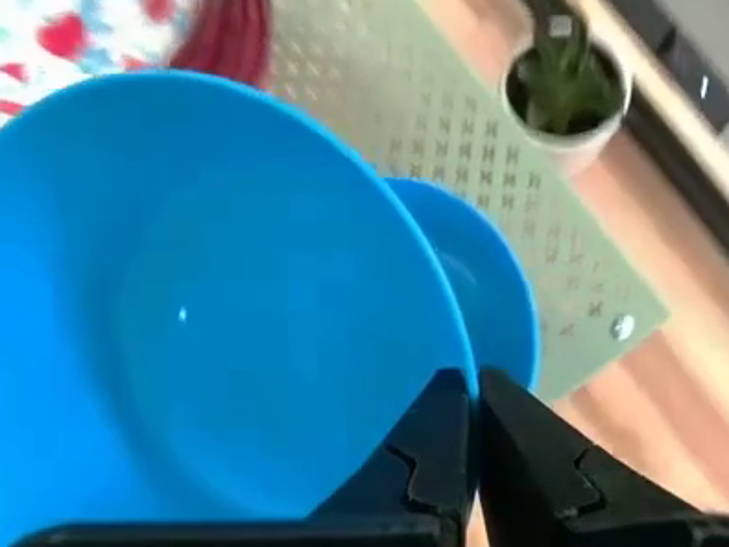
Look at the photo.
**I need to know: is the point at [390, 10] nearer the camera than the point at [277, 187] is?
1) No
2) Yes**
1)

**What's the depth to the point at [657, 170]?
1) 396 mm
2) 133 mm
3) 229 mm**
1)

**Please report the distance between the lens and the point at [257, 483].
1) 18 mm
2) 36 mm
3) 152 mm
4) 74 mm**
3)

